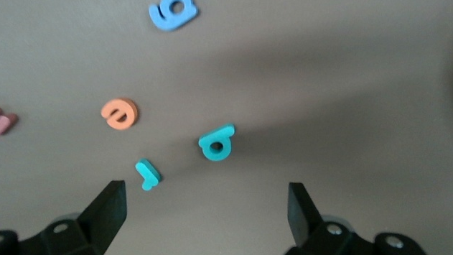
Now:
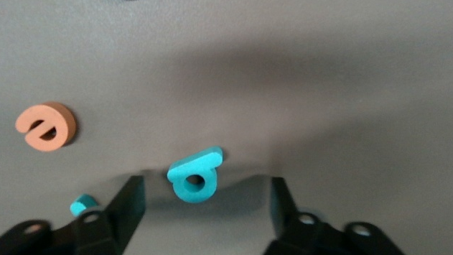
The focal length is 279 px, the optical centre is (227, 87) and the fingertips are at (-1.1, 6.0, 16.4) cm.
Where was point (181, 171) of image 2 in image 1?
[207, 140]
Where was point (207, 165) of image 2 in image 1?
[224, 135]
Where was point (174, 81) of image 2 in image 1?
[202, 79]
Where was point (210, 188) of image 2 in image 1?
[227, 150]
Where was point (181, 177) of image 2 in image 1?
[207, 144]
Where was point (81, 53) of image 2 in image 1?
[140, 65]
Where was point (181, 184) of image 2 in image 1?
[208, 149]
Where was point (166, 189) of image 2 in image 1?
[198, 152]
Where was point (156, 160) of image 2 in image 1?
[190, 133]
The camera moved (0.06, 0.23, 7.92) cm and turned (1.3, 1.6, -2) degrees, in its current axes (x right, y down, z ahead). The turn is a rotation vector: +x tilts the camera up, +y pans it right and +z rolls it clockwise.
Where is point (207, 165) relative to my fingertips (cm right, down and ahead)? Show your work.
Same point in image 1: (224, 135)
Lens distortion: small
Corrected for the turn = (224, 135) rotated by (-1.3, -1.6, 2) degrees = (214, 141)
Parallax in y = 141 − 165 = -24 px
Pixels from centre = 141 − 87 = 54 px
Depth = (focal length × move down − pixels from centre × move ahead) ÷ parallax = (279 × 0.23 − 54 × 7.92) ÷ (-24) = (64.17 − 427.68) ÷ (-24) = -363.51 ÷ (-24) = 15.1 cm
Right of the camera = (x − centre x) × depth ÷ focal length = (207 − 227) × 15.1 ÷ 279 = -1.1 cm
Down from the camera = (y − centre y) × depth ÷ focal length = (165 − 87) × 15.1 ÷ 279 = 4.2 cm
Offset = (right, down, depth) − fingertips = (-1.1, 4.2, 15.1) − (-1.1, 6.0, 16.4) = (0.0, -1.8, -1.3) cm
Between the fingers? no
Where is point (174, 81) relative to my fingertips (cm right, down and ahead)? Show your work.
Same point in image 1: (202, 79)
Lens distortion: small
Corrected for the turn = (202, 79) rotated by (-1.3, -1.6, 2) degrees = (194, 84)
Parallax in x = 194 − 174 = 20 px
Pixels from centre = 194 − 227 = -33 px
Depth = (focal length × move right − pixels from centre × move ahead) ÷ parallax = (279 × 0.06 − (-33) × 7.92) ÷ 20 = (16.74 − (-261.36)) ÷ 20 = 278.1 ÷ 20 = 13.9 cm
Right of the camera = (x − centre x) × depth ÷ focal length = (174 − 227) × 13.9 ÷ 279 = -2.6 cm
Down from the camera = (y − centre y) × depth ÷ focal length = (81 − 87) × 13.9 ÷ 279 = -0.3 cm
Offset = (right, down, depth) − fingertips = (-2.6, -0.3, 13.9) − (-1.1, 6.0, 16.4) = (-1.5, -6.3, -2.5) cm
Between the fingers? no
